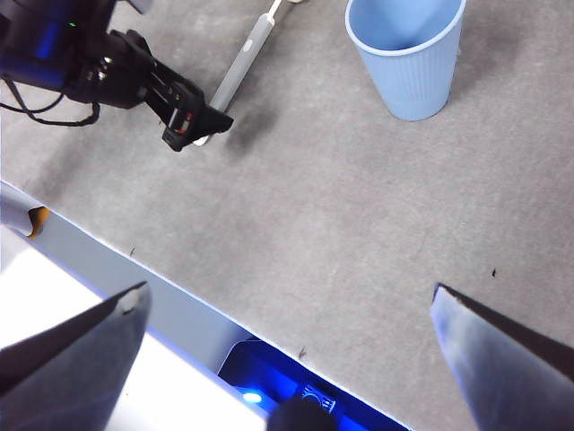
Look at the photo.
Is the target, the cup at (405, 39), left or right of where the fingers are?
Right.

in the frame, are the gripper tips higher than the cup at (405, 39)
No.

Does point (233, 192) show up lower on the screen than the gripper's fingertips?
No.

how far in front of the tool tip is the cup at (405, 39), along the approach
25.7 cm.

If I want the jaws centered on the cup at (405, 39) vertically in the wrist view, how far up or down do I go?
Up by 8.5 cm.

